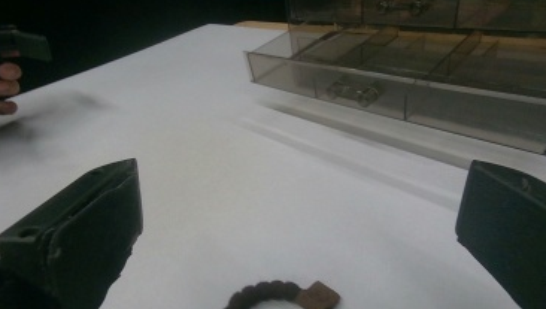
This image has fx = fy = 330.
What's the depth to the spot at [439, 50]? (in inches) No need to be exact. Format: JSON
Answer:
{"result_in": 9}
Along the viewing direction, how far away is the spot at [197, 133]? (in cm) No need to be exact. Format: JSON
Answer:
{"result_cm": 31}
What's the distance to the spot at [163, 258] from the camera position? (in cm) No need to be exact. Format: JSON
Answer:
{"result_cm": 19}
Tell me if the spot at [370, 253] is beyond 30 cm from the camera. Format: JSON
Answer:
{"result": false}
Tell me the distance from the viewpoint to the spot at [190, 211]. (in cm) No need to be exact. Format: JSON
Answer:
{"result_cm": 22}
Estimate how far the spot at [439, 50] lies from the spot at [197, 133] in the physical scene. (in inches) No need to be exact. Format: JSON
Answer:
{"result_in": 8}
